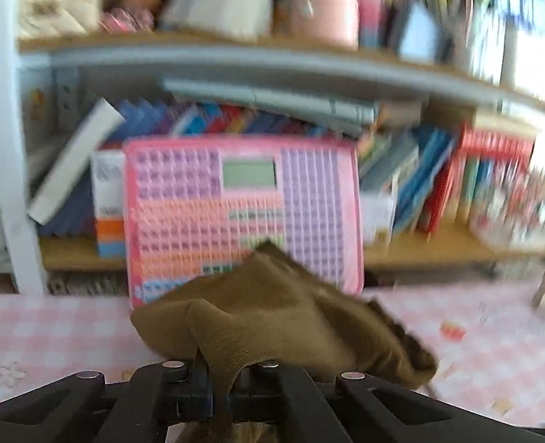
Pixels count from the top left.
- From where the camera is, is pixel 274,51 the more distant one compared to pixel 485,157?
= No.
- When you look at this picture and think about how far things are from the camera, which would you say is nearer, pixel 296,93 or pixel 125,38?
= pixel 125,38
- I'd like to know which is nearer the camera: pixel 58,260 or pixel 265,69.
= pixel 58,260
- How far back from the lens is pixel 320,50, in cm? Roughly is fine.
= 43
